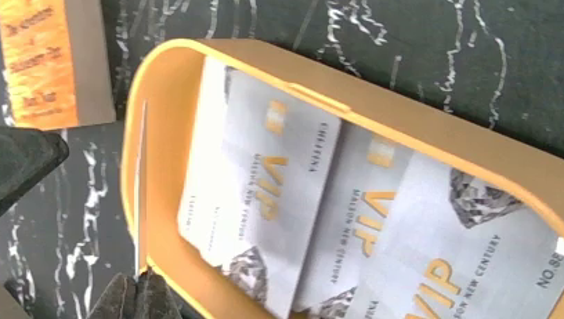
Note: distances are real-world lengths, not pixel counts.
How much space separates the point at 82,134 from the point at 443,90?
9.60 inches

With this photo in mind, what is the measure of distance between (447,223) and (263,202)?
2.67 inches

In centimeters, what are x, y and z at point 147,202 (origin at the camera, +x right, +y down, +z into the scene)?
(-6.2, 1.9, 26.8)

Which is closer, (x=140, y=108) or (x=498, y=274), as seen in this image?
(x=498, y=274)

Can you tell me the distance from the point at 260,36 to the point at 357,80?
0.06m

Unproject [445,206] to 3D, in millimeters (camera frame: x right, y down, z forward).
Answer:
(49, 15, 196)

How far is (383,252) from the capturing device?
21.1 cm

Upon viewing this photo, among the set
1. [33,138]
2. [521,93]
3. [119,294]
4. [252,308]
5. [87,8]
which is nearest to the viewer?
[119,294]

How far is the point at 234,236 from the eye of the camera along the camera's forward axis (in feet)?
0.80

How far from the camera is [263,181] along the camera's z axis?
230mm

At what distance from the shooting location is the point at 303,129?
213mm

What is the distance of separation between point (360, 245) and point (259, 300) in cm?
5.1

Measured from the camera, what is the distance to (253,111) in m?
0.23

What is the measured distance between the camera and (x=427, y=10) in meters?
0.20

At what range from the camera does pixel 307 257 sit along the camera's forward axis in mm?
228

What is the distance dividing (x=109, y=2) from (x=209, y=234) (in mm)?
154

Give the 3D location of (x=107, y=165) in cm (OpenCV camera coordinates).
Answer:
(-10.7, 0.3, 35.6)

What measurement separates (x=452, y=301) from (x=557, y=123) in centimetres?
6.1

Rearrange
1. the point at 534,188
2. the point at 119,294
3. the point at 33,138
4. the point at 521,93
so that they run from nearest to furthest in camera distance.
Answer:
the point at 119,294, the point at 534,188, the point at 521,93, the point at 33,138

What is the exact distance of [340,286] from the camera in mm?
223

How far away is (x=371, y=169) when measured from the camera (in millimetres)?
208

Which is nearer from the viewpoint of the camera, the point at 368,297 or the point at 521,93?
the point at 521,93

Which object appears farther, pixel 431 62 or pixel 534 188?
pixel 431 62
